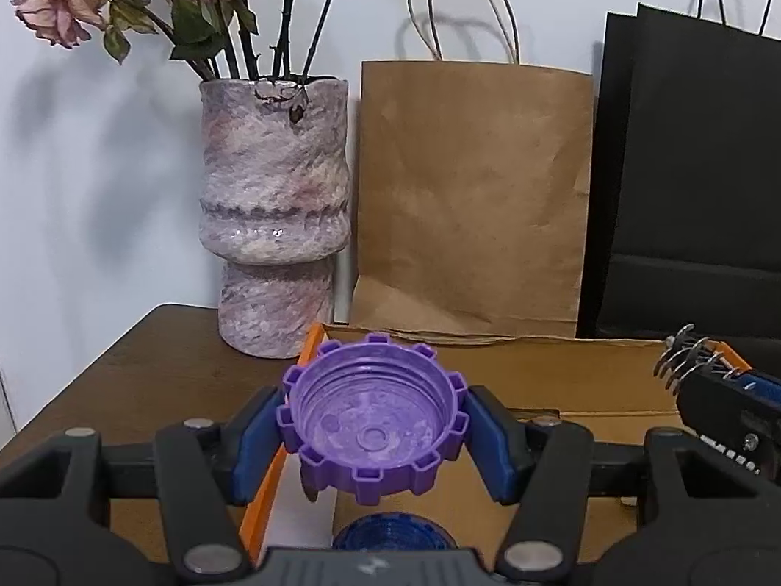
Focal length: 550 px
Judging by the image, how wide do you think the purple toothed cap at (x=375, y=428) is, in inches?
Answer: 1.9
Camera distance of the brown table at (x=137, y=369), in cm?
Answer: 44.8
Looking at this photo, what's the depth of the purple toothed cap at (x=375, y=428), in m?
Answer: 0.146
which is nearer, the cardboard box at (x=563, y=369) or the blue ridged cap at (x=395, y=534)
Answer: blue ridged cap
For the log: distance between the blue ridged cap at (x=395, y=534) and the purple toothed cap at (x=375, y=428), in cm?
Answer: 14.8
